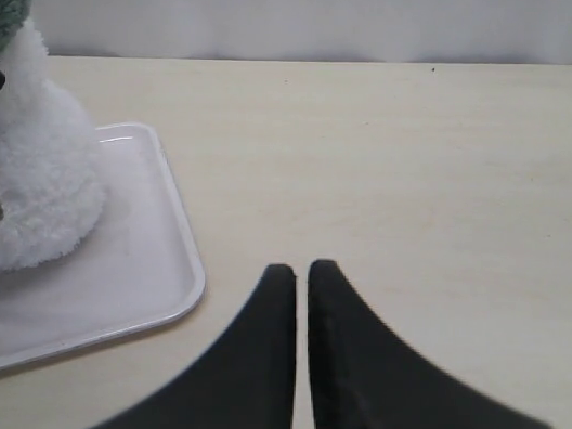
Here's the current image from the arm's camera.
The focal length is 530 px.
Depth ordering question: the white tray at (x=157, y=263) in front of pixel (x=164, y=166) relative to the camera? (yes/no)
Yes
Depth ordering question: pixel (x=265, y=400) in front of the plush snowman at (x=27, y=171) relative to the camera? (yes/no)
Yes
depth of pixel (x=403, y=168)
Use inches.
19.1 inches
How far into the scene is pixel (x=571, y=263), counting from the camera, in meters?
0.394 meters
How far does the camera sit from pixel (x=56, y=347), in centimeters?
32.9 centimeters
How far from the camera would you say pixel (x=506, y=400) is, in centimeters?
30.9 centimeters
